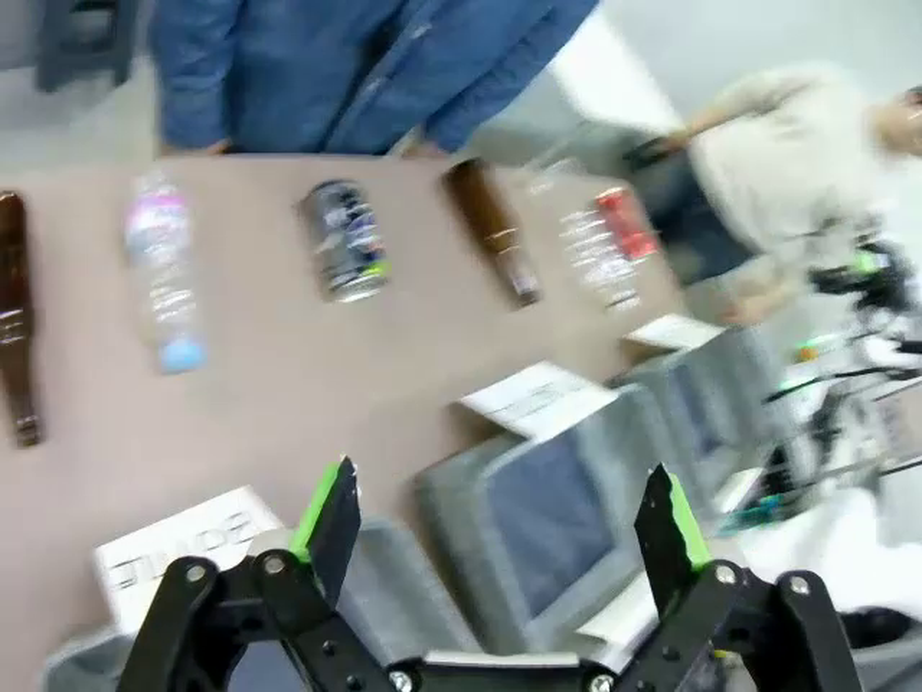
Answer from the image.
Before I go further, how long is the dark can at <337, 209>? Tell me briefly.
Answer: Roughly 11.8 centimetres at its longest.
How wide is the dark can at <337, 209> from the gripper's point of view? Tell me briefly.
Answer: About 6.3 centimetres across.
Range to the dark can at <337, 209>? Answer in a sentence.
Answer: It's roughly 47.4 centimetres from the lens.
